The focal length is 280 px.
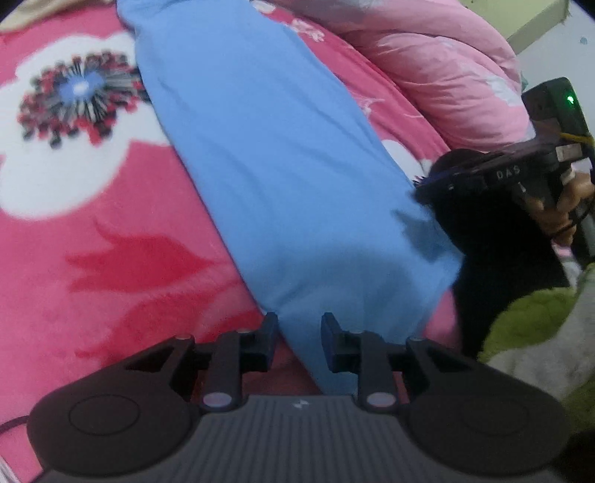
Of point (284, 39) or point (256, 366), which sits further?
point (284, 39)

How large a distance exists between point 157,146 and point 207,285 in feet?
0.327

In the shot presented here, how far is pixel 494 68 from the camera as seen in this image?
15.08 inches

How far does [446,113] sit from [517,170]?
328mm

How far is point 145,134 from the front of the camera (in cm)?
15.6

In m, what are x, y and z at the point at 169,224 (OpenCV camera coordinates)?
(-0.076, -0.014, 0.147)

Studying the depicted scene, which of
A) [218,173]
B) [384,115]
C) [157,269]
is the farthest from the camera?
[384,115]

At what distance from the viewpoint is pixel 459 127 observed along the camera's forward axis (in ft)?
1.329

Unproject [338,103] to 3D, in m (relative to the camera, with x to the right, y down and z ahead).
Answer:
(0.040, -0.155, 0.266)

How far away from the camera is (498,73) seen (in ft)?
1.275

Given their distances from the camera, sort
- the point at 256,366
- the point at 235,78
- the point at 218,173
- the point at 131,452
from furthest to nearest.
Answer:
the point at 235,78 > the point at 218,173 > the point at 256,366 > the point at 131,452

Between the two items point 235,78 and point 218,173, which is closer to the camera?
point 218,173

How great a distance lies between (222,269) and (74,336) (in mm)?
93

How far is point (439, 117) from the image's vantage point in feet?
1.379

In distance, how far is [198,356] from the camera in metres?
0.084

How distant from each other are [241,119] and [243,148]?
3.2cm

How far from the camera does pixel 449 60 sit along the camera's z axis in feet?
1.210

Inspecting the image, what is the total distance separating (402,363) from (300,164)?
0.535 feet

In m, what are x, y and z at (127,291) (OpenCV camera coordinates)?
(-0.089, 0.022, 0.121)

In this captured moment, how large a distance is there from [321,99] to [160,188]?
0.187 m

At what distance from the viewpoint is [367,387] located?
0.062 metres

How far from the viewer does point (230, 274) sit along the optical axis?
0.156 meters

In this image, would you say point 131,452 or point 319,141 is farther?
point 319,141
